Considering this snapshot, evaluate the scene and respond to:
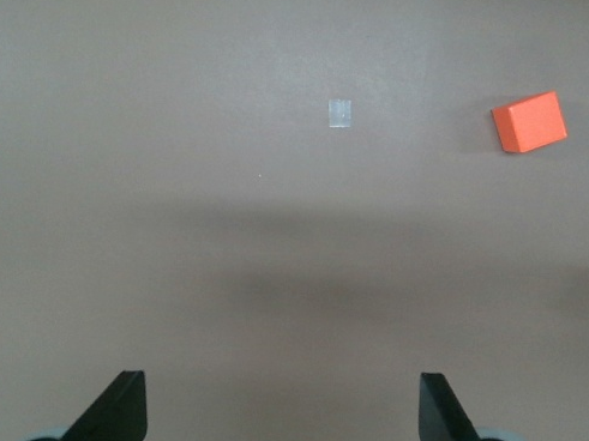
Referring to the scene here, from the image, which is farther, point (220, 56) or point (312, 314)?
point (312, 314)

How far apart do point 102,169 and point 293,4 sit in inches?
11.20

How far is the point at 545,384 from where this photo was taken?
0.55m

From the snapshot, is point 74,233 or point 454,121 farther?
point 74,233

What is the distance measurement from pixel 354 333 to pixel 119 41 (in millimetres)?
428

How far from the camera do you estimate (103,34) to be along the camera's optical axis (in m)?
0.51

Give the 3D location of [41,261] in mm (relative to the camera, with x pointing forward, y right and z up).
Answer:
(566, -302, -49)

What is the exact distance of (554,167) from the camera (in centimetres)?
50.7

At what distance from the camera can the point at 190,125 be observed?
525 millimetres

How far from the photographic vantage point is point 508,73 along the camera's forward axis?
0.49 meters

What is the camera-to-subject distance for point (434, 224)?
0.53 meters

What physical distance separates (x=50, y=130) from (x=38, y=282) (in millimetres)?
183

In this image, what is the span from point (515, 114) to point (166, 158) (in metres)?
0.38

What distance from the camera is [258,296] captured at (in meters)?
0.56

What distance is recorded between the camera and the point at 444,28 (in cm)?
48.9

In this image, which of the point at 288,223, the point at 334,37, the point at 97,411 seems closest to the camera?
the point at 97,411

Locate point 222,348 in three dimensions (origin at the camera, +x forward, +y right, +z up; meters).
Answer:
(0.570, -0.087, -0.154)

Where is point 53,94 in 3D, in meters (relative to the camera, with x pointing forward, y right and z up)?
(0.529, -0.272, 0.143)

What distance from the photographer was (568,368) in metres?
0.55

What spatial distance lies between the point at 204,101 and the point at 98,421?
0.44m

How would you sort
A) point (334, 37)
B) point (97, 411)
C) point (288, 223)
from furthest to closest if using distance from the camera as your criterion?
point (288, 223) → point (334, 37) → point (97, 411)

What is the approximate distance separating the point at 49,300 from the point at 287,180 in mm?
324
